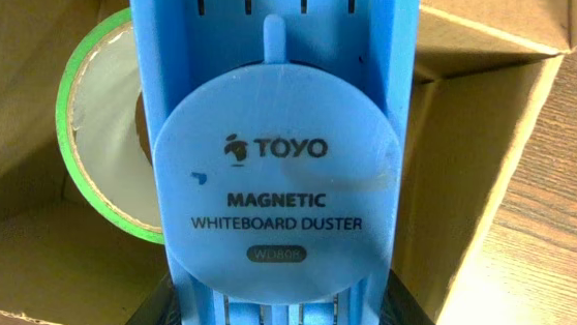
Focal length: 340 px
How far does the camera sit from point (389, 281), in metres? It's roughly 0.075 metres from the lens.
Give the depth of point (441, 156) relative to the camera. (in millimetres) Point (441, 156) sits about 147 millimetres away.
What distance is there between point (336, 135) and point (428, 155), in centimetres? I'd say 11.7 centimetres.
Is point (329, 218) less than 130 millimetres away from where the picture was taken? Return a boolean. True
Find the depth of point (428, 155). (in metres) I'd say 0.160 metres.
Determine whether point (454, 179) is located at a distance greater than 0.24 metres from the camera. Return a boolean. False
